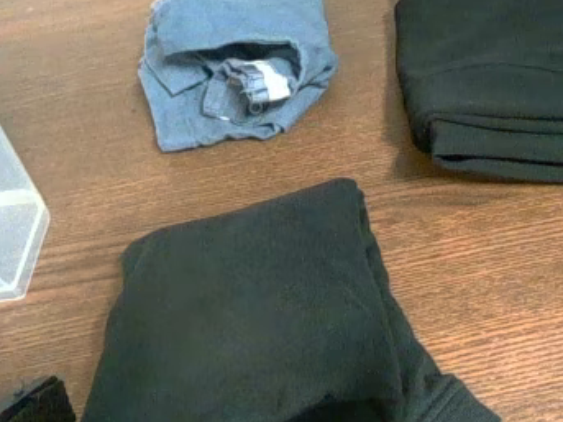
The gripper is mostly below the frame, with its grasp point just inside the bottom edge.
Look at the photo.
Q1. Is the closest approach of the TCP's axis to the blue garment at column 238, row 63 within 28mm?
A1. no

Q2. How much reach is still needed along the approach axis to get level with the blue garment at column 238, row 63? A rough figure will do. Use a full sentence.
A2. Looking down the gripper's axis, the fingertips are behind the blue garment at column 238, row 63 by 245mm.

